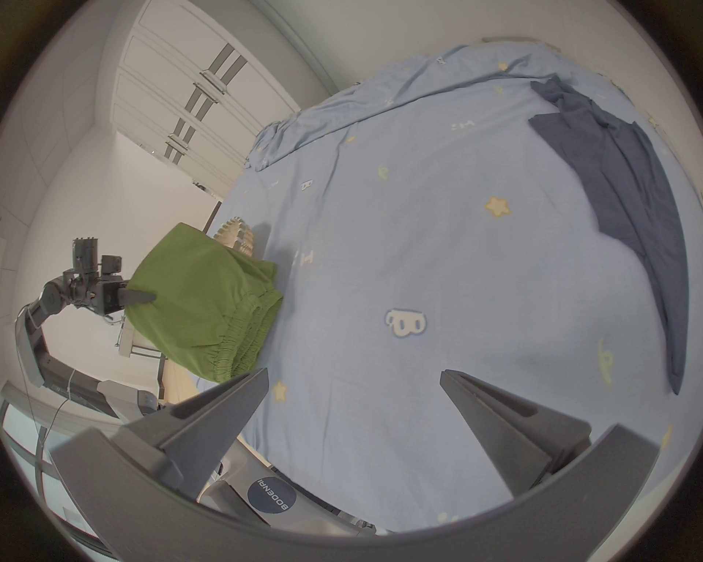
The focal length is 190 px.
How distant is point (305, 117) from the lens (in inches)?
25.47

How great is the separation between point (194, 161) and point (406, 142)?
212.5 cm

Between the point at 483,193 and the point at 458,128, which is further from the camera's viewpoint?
the point at 458,128

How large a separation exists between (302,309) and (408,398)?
211 millimetres

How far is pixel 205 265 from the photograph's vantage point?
0.271m

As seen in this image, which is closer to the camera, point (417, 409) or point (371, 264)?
point (417, 409)

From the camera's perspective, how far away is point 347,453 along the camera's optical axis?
0.189m

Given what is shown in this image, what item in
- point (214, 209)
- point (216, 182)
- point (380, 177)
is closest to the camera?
point (380, 177)

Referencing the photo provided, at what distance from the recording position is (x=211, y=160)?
1.335 metres

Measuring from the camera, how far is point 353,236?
31.6 cm

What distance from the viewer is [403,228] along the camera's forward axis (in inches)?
10.70

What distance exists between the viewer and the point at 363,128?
46.1 centimetres

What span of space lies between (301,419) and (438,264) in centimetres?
29.1

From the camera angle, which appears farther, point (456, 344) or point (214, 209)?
point (214, 209)

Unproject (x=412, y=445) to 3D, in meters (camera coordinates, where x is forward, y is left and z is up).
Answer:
(0.162, -0.067, -0.179)

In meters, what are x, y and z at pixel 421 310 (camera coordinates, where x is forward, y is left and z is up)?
(0.218, -0.084, -0.035)

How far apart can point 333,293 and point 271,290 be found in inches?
4.97

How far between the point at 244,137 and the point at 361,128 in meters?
1.265

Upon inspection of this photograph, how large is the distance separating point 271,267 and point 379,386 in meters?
0.296

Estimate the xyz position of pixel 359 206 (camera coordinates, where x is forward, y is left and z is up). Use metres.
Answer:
(0.337, -0.015, 0.138)

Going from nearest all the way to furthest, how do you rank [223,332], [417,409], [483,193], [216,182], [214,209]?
[417,409] < [483,193] < [223,332] < [216,182] < [214,209]

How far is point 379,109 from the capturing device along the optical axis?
45.2cm

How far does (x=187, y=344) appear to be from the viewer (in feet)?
0.737
